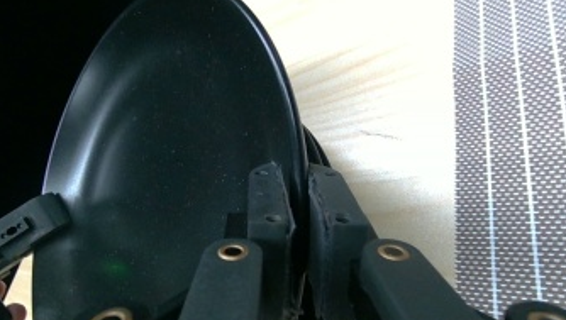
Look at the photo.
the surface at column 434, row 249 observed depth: 15.2 cm
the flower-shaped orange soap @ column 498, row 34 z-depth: flower-shaped orange soap not found
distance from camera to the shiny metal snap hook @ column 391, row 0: not in frame
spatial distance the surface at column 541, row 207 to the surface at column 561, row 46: 6.9 cm
